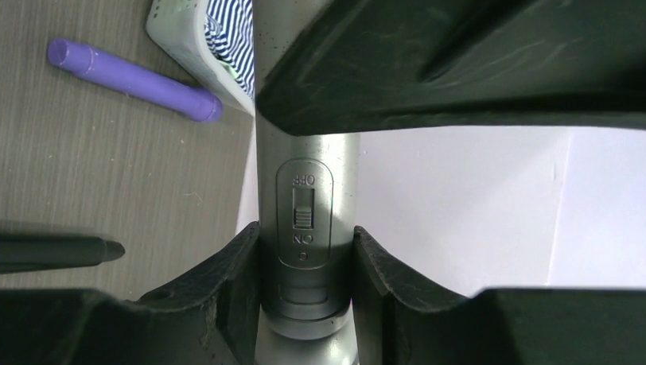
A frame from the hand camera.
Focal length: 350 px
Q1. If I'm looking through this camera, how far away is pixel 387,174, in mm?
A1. Its depth is about 674 mm.

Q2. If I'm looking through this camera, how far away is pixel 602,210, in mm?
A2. Its depth is about 570 mm.

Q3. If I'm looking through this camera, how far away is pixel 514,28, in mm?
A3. Its depth is about 63 mm.

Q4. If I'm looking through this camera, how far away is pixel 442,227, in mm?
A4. Its depth is about 644 mm.

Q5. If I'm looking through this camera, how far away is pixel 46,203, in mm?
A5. Its depth is about 315 mm.

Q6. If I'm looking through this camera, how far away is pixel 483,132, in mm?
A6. Its depth is about 639 mm.

